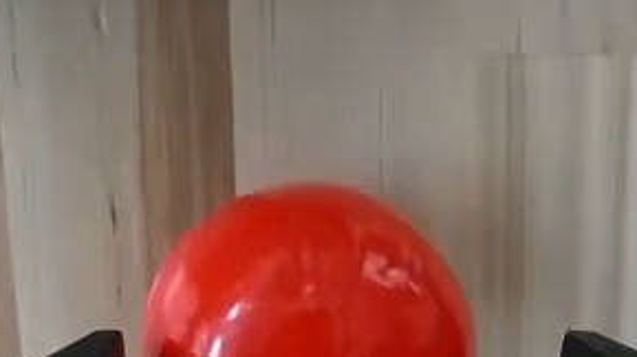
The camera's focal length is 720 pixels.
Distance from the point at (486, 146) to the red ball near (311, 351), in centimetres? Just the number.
6.2
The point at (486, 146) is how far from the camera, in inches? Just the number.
5.7
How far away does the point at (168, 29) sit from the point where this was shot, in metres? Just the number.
0.136
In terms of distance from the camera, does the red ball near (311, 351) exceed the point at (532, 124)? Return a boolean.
False
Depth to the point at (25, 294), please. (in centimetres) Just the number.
13.8
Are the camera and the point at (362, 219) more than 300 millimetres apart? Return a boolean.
False
